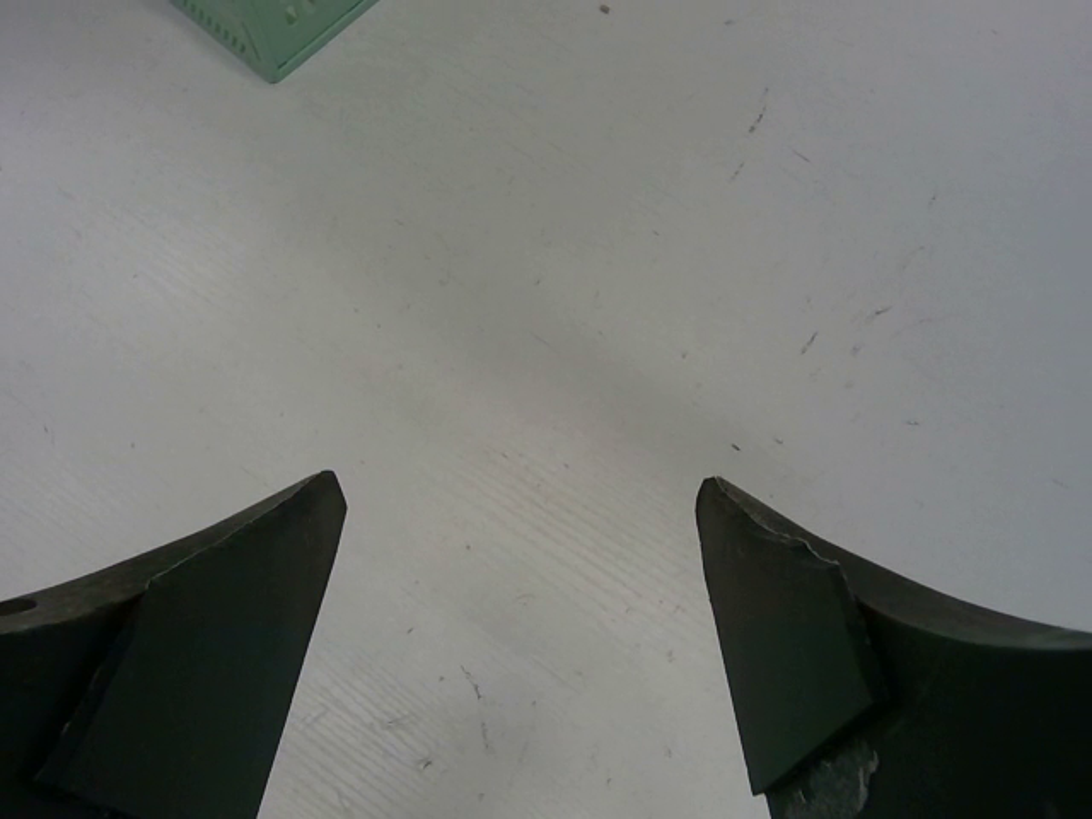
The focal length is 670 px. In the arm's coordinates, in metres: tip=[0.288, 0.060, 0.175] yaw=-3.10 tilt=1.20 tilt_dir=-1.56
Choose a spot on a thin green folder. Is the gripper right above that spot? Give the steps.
Thin green folder: pixel (270, 34)
Where the gripper would land: (507, 565)
Gap right in the image: about -0.129 m
Gap up in the image: about 0.265 m
Image right, in the arm's axes = (cos(yaw), sin(yaw)) = (cos(-3.10), sin(-3.10)) = (-0.999, -0.042)
Image up, in the arm's axes = (-sin(yaw), cos(yaw)) = (0.042, -0.999)
Move = gap right * image right + gap up * image up = -0.129 * (-0.999, -0.042) + 0.265 * (0.042, -0.999) = (0.140, -0.259) m
Target = tip + move = (0.288, 0.060) + (0.140, -0.259) = (0.428, -0.199) m
Distance to move = sqrt(0.140^2 + (-0.259)^2) = 0.294 m
Lined up (within 0.02 m)? 0.294 >= 0.02, so no
